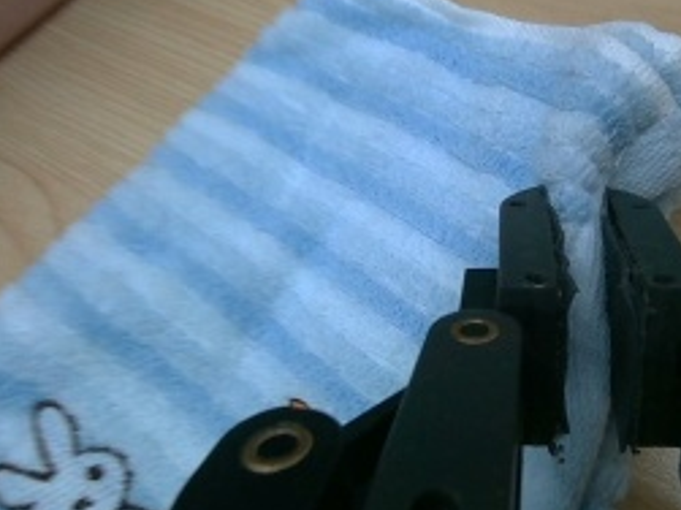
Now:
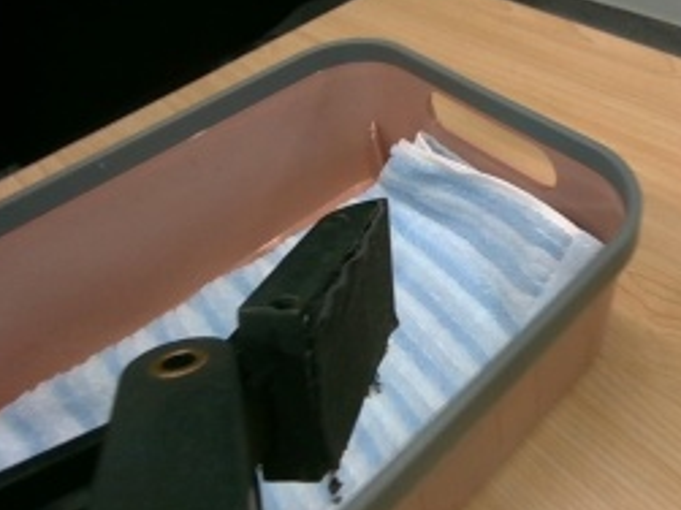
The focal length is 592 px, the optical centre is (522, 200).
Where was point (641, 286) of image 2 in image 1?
out of view
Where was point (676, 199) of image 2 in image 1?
out of view
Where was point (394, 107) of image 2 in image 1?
out of view
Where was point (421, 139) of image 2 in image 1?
out of view
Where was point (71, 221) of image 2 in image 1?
out of view
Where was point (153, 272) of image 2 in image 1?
out of view
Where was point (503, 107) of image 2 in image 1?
out of view
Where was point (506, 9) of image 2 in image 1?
out of view
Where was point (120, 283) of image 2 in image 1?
out of view
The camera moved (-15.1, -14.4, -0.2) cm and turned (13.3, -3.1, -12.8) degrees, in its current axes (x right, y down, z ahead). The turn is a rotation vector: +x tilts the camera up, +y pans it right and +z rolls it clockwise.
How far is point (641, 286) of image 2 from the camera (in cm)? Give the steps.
Match in image 1: out of view, so can't triangulate
Estimated depth: about 28.8 cm
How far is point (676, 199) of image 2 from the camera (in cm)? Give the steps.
Match in image 1: out of view, so can't triangulate
Estimated depth: about 32.8 cm
